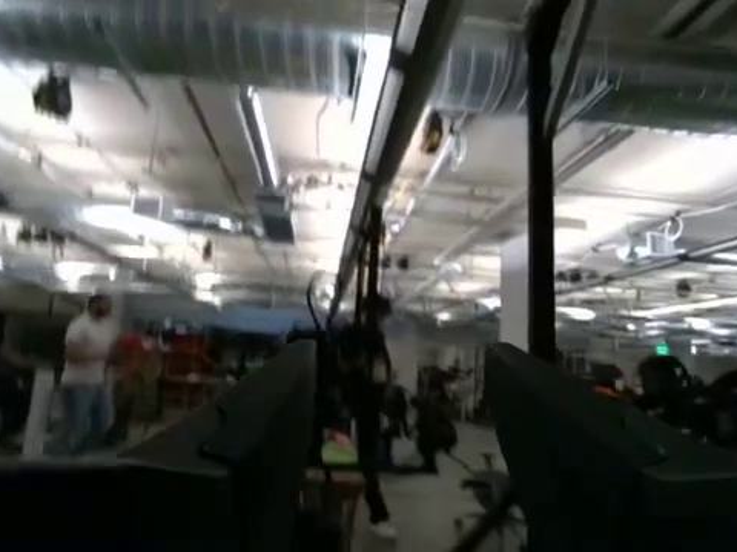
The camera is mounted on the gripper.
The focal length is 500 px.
Which has the larger distance to the camera, the spot at <645, 147> or the spot at <301, 282>? Return JSON.
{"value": "spot at <301, 282>"}

The spot at <241, 241> vs the spot at <151, 152>, which is nearer the lens? Return JSON.
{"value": "spot at <151, 152>"}

Need depth of the spot at <482, 26> from the camera. Measure in feet. Return JSON.
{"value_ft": 8.4}

